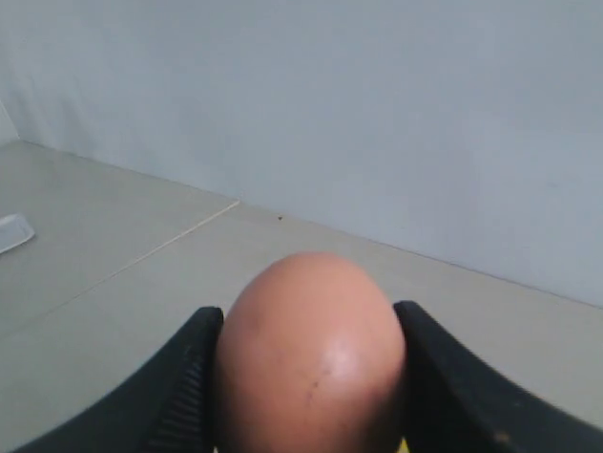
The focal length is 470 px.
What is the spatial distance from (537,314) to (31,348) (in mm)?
571

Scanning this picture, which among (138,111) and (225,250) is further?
(138,111)

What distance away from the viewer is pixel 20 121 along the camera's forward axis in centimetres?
151.4

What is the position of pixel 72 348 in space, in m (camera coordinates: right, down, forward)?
(-0.271, 0.143, 0.567)

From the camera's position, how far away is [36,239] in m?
0.86

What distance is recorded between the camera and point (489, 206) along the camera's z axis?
0.49m

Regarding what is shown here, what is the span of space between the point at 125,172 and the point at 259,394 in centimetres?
108.4

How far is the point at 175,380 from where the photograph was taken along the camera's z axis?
8.3 centimetres

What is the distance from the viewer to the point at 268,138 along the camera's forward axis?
0.69m

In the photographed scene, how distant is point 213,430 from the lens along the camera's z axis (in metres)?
0.10

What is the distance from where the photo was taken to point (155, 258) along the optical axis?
71.2 cm

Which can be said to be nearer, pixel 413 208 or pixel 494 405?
pixel 494 405

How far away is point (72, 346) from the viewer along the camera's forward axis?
568 millimetres

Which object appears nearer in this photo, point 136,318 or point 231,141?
point 136,318

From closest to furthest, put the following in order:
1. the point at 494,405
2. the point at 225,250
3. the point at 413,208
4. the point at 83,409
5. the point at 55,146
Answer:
the point at 494,405 < the point at 83,409 < the point at 413,208 < the point at 225,250 < the point at 55,146

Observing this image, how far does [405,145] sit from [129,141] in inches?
27.84

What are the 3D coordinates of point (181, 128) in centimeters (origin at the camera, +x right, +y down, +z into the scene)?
(-21.7, -17.7, 84.6)

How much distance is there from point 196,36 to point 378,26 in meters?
0.32

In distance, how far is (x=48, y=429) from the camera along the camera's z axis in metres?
0.46

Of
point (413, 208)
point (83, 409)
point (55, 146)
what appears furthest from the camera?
point (55, 146)

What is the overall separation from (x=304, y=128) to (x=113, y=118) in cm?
58.6

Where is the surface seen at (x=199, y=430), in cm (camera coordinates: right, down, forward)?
(-2.0, 4.1, 9.7)

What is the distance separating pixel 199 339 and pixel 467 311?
43.2 cm
